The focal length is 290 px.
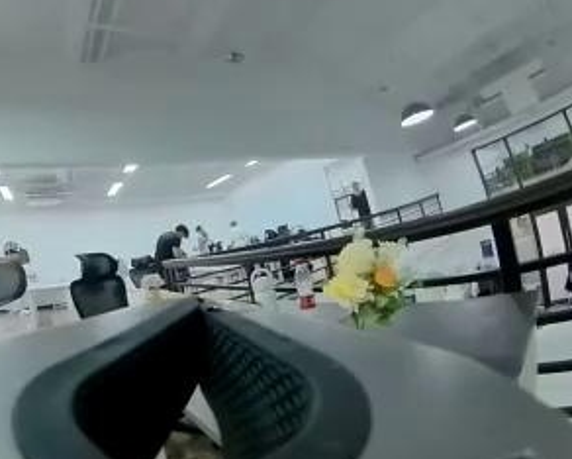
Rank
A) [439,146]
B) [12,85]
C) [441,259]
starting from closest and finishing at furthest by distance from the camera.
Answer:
[12,85], [439,146], [441,259]

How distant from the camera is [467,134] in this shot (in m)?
6.254

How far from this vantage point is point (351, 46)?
4.182 m

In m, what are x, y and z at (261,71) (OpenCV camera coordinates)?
(-0.284, -2.377, 4.122)

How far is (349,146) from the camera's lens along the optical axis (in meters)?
5.333

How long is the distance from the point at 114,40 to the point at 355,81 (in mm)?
4150

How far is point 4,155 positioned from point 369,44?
5246 mm

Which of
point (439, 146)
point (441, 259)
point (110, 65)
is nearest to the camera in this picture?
point (110, 65)

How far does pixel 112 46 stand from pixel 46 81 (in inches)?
35.86

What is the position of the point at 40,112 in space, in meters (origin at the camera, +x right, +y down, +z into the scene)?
(-2.578, -1.142, 2.267)

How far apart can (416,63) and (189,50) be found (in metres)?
3.953

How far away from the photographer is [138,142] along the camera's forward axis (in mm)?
3014

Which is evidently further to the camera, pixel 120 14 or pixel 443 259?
pixel 443 259

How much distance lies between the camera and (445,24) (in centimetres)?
386.3

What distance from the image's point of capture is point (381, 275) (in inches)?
20.87

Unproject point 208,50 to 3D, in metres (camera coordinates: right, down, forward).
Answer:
(-0.939, -2.360, 3.362)

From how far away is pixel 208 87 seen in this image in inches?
140.54

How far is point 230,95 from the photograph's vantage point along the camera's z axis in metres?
3.782

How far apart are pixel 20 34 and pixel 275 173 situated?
205.33 inches

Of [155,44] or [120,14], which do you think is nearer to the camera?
[120,14]

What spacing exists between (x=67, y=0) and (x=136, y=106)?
1.444 metres

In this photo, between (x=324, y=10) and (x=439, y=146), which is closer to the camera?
(x=324, y=10)

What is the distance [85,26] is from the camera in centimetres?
199.4
